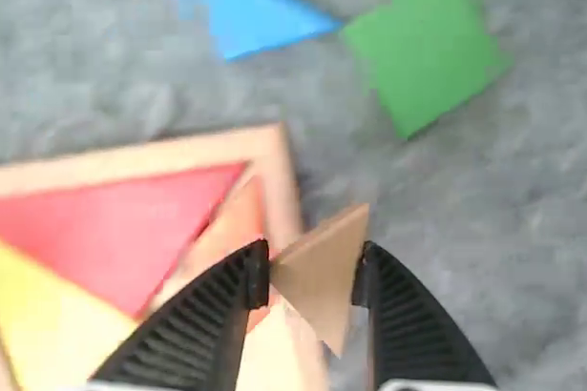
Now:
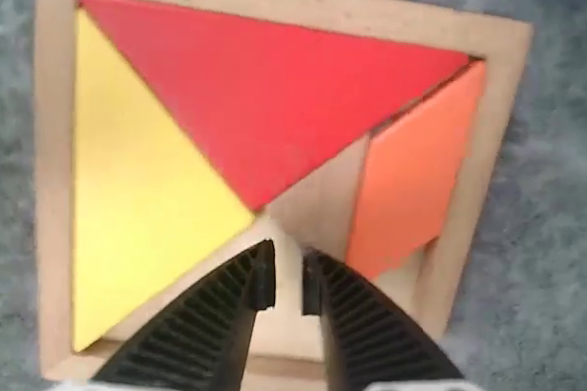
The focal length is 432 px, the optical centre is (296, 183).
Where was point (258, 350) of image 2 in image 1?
out of view
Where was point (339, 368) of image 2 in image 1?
on the gripper
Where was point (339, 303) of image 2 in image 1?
on the gripper
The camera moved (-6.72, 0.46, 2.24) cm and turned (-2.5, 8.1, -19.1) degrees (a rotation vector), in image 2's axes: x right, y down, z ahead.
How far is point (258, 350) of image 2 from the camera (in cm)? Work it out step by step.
Same point in image 1: out of view, so can't triangulate
Depth ~ 14.6 cm
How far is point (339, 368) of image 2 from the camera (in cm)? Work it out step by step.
Same point in image 1: it moves with the camera, so can't triangulate
Depth ~ 8.5 cm
